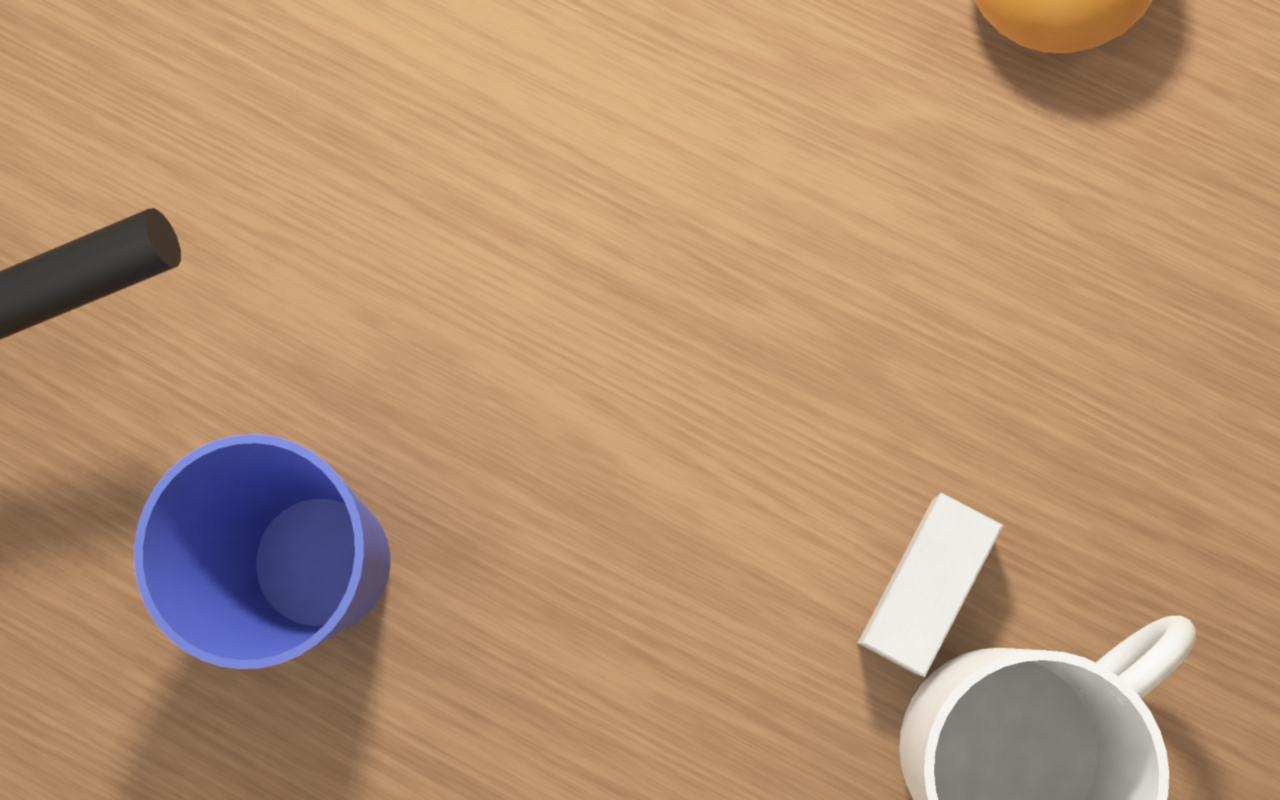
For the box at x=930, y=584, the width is 0.027 meters.
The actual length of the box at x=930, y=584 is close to 0.063 meters.
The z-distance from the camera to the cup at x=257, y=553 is 0.702 meters.
